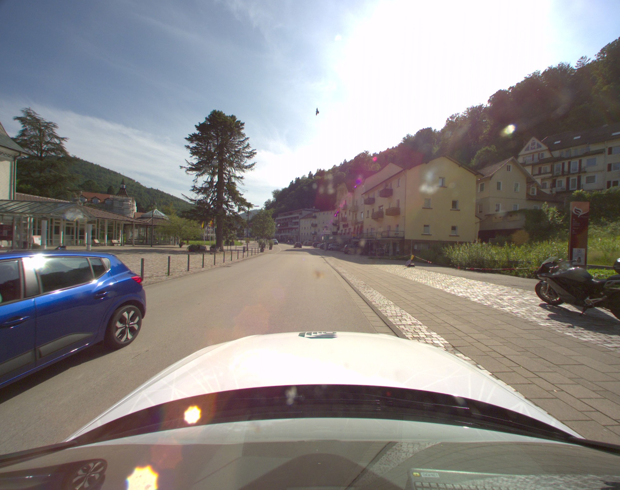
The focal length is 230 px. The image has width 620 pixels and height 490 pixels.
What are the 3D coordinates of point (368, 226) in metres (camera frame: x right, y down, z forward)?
(10.95, -3.42, 46.48)

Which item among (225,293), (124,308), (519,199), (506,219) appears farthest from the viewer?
(519,199)

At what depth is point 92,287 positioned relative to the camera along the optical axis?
307 cm

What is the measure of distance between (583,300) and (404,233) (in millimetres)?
28755

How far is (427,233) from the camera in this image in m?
33.2

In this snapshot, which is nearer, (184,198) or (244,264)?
(244,264)

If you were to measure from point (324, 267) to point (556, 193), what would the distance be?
2217 inches

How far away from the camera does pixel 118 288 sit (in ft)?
11.3

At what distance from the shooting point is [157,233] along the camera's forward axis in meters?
39.8

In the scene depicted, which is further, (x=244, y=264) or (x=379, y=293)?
(x=244, y=264)

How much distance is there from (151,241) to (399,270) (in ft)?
135

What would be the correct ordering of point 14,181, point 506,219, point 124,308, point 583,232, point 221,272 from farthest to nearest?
point 506,219 → point 583,232 → point 14,181 → point 221,272 → point 124,308

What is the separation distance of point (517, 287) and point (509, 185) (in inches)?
1592

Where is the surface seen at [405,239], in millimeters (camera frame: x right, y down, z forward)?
(12716, -575, 32526)

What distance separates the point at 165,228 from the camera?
33.3 m

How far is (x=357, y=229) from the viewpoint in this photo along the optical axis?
54.1 metres

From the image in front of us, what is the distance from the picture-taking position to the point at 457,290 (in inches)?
306

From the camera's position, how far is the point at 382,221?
40188 mm

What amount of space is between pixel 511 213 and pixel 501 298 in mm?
36125

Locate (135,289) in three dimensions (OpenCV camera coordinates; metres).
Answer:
(-2.84, 0.73, 3.70)

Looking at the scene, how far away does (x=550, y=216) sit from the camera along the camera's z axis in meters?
29.1

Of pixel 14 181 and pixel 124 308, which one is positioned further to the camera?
pixel 14 181

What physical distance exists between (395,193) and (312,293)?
32.6 meters
